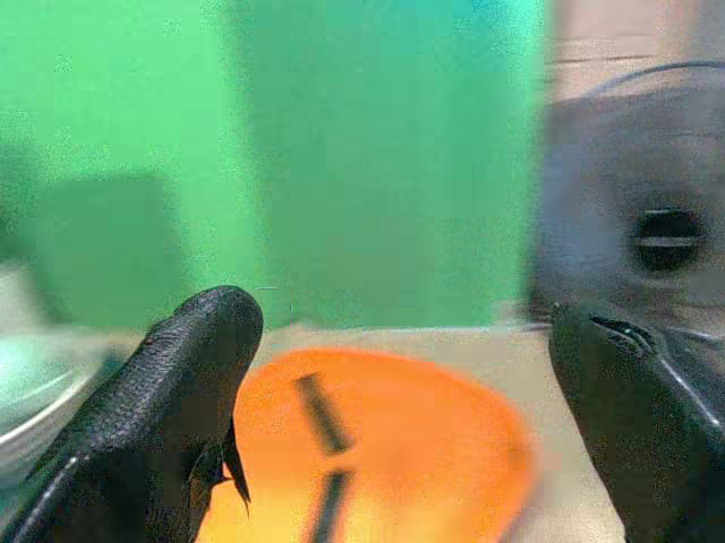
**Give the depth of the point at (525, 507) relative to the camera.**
283 millimeters

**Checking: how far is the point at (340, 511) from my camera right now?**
288 millimeters

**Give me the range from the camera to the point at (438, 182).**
414 millimeters

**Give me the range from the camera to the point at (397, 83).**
383 millimeters

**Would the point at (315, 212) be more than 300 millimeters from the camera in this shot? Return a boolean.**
true

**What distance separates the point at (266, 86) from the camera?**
393 millimeters

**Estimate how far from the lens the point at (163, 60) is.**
391 millimeters

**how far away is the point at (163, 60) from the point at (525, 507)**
436 millimeters

